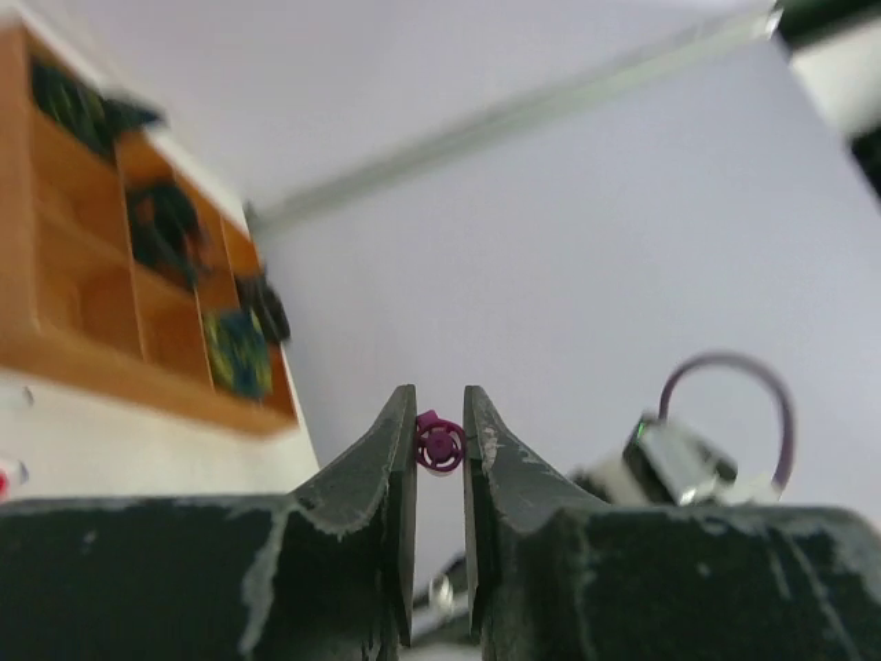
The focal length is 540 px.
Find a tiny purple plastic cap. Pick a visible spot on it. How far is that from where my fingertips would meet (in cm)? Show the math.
Where the fingertips would meet: pixel (440, 399), depth ≈ 14.9 cm
Tiny purple plastic cap: pixel (439, 444), depth ≈ 12.5 cm
Forward = object depth - fingertip depth = 12.5 - 14.9 = -2.4 cm
Right of the fingertips ≈ 0.0 cm
Down from the fingertips ≈ 0.7 cm
Total distance = √(forward² + right² + down²) = √((-2.4)² + 0.0² + 0.7²) = 2.5 cm
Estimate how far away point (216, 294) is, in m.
0.561
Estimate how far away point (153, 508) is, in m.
0.034
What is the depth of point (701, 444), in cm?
27.3
